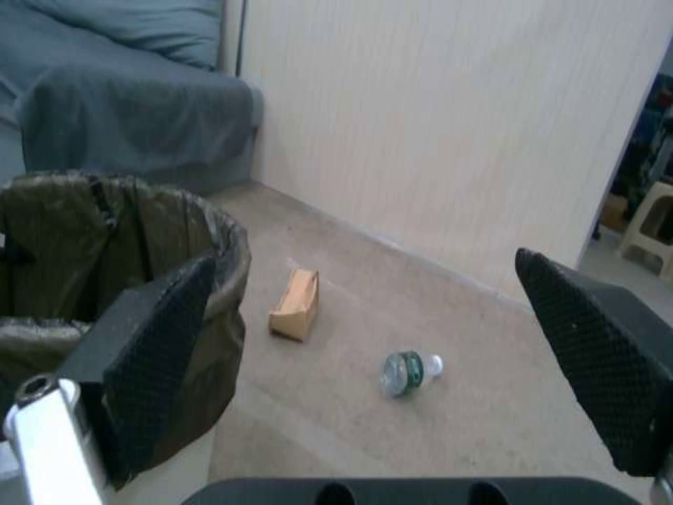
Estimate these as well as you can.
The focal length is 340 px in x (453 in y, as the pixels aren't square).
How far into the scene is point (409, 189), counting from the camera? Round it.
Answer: 130 cm
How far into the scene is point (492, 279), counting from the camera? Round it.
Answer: 126 cm
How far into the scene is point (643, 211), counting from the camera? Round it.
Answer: 237 cm
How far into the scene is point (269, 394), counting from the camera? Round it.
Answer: 60 cm
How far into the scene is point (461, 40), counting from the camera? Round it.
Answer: 111 cm
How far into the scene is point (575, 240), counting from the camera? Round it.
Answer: 113 cm
